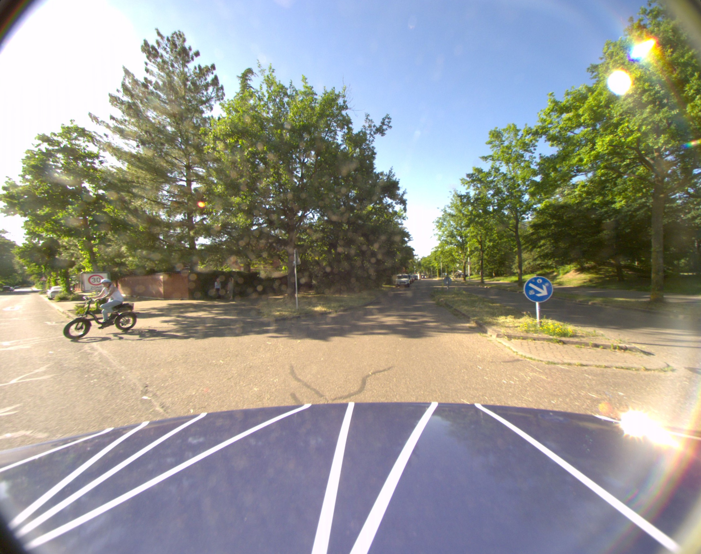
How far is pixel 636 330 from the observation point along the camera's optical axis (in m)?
6.51

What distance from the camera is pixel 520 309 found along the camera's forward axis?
1017 cm

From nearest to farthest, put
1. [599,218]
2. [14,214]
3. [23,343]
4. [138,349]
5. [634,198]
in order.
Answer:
1. [138,349]
2. [23,343]
3. [14,214]
4. [634,198]
5. [599,218]

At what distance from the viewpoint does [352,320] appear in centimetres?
947

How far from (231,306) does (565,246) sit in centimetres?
2800

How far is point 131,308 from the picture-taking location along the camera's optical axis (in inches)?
323

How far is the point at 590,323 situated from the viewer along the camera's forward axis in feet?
24.4

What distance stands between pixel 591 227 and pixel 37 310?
1565 inches

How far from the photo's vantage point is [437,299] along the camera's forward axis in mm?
14139

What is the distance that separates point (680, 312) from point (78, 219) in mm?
24956

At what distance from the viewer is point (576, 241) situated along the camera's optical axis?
2043 cm

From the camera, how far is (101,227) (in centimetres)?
1115

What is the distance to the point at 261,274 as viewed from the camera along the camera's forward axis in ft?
82.2

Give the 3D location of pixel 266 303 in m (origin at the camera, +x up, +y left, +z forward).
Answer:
(-1.41, 5.11, 14.67)

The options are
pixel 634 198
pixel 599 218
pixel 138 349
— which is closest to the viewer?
pixel 138 349

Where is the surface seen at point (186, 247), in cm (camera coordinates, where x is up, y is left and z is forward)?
(201, 1047, 1560)

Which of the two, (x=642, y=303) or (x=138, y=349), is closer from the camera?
(x=138, y=349)

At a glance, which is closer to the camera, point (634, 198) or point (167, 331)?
point (167, 331)

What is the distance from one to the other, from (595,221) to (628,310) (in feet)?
54.3

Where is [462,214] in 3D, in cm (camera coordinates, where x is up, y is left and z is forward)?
(832, -1414, 3147)

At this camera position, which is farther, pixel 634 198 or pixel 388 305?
pixel 634 198

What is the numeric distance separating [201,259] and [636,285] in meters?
29.8

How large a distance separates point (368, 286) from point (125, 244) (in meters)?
15.7
